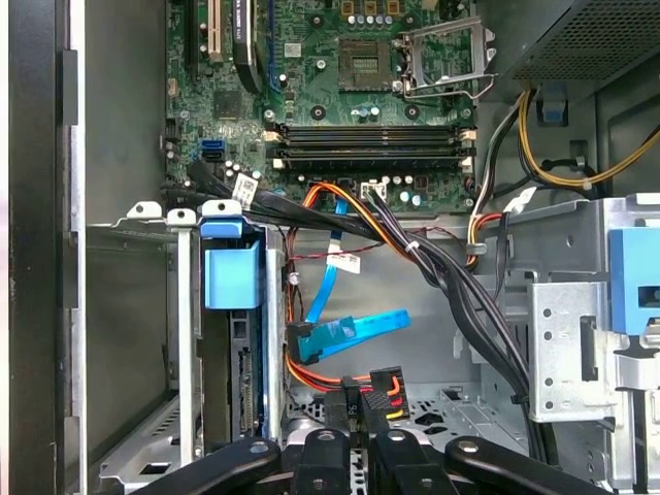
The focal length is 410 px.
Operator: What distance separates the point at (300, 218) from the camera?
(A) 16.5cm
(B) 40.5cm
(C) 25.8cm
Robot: C
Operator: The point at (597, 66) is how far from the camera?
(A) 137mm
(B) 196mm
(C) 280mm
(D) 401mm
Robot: C
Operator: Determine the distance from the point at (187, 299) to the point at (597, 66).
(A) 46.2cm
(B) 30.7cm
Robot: B
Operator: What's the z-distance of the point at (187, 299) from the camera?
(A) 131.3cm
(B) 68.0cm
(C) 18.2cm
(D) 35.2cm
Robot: C
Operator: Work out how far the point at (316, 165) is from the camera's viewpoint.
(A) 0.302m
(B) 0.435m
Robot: A
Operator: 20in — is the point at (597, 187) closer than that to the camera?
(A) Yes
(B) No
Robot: A
